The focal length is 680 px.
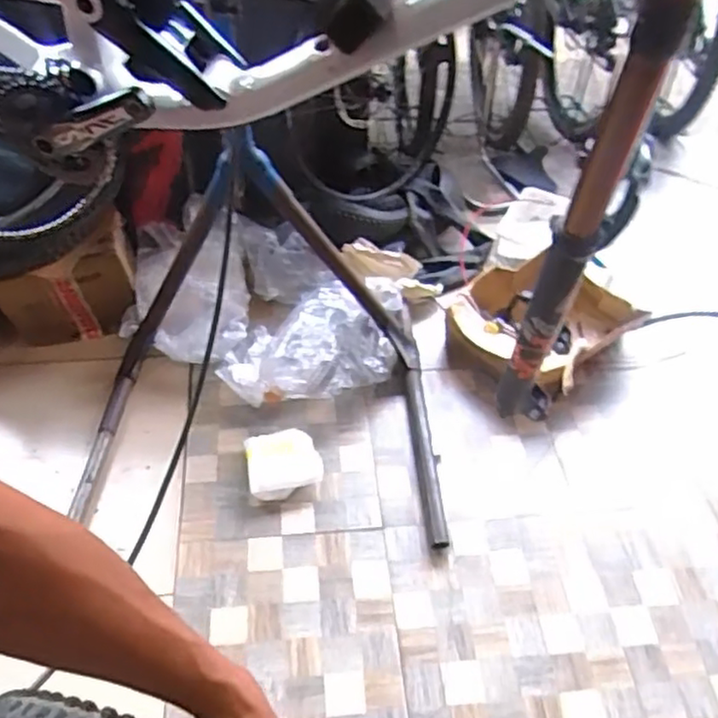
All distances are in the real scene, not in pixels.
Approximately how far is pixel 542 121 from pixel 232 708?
2.48 metres

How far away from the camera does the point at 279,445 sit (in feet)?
4.61

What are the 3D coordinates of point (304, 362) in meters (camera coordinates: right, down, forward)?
(-0.123, 0.009, 1.534)

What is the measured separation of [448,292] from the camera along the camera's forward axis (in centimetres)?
175.3

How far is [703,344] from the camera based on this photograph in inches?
67.08

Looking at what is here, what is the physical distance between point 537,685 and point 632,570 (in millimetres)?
302

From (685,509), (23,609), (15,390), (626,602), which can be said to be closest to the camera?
(23,609)

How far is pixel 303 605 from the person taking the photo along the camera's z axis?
4.087 feet

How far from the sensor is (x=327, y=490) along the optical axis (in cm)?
139.9

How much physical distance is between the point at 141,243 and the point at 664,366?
1.32m

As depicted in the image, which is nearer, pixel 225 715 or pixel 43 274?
pixel 225 715

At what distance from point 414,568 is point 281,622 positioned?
10.52 inches

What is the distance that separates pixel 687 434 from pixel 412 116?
134.5cm

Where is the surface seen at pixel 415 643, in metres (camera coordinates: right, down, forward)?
(0.101, 0.507, 1.207)

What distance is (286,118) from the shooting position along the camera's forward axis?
1.55 m

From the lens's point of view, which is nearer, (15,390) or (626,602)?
(626,602)

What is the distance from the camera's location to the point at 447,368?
63.78 inches

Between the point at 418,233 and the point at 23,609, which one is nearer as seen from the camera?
the point at 23,609

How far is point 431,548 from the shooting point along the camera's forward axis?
131.5cm

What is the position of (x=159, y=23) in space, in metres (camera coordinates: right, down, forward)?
(-0.214, -0.359, 0.725)

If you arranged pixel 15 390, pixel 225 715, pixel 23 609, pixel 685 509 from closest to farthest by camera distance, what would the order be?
1. pixel 23 609
2. pixel 225 715
3. pixel 685 509
4. pixel 15 390

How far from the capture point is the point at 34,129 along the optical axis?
80.0cm

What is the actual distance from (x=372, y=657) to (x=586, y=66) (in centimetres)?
205.5
